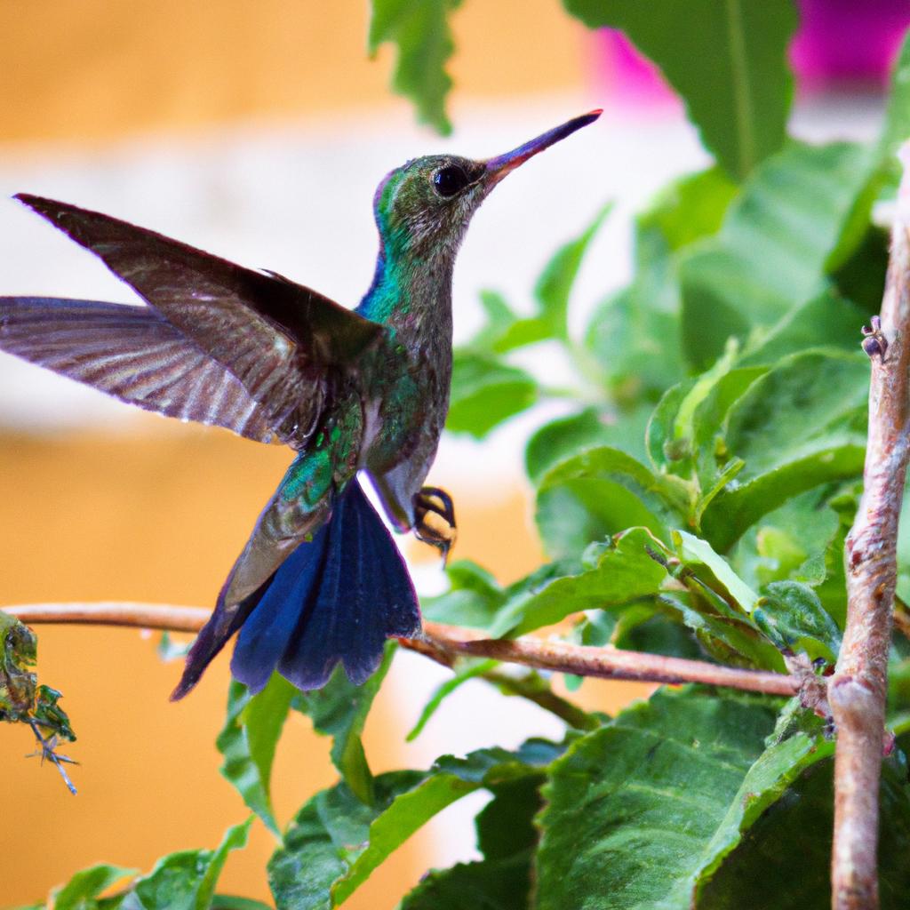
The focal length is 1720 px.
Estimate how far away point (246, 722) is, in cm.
18.8
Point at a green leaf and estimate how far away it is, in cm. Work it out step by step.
Position in the image: (770, 245)
Endpoints: (685, 355), (853, 146)
Span in the image = sqrt((853 - 685)**2 + (355 - 146)**2) = 268 px
True span ~ 4.0 cm
Distance from the camera = focal length * true span / span in the image = 1720 * 4.0 / 268 = 25.7 cm
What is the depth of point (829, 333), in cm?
23.3
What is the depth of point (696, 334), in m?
0.253
